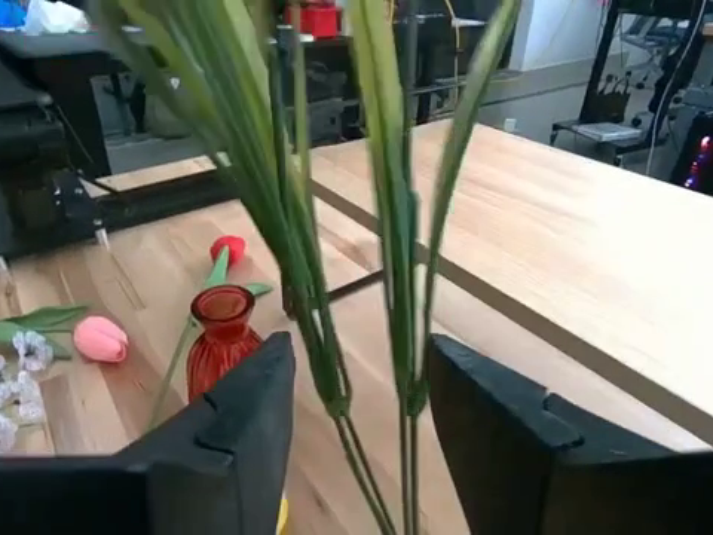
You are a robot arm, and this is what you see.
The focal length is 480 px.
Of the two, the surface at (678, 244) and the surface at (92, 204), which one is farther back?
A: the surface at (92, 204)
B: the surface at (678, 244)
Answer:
A
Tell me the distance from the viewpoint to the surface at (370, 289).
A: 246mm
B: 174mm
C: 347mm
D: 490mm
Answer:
D
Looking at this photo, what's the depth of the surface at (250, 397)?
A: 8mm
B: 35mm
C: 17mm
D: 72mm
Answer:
D
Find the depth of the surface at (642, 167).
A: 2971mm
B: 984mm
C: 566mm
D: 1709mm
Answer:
A
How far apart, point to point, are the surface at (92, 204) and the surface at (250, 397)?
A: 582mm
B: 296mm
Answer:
A
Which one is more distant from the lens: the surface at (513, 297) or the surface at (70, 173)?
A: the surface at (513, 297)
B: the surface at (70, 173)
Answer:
B
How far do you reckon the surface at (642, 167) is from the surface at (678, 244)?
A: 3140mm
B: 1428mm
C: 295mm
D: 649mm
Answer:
A
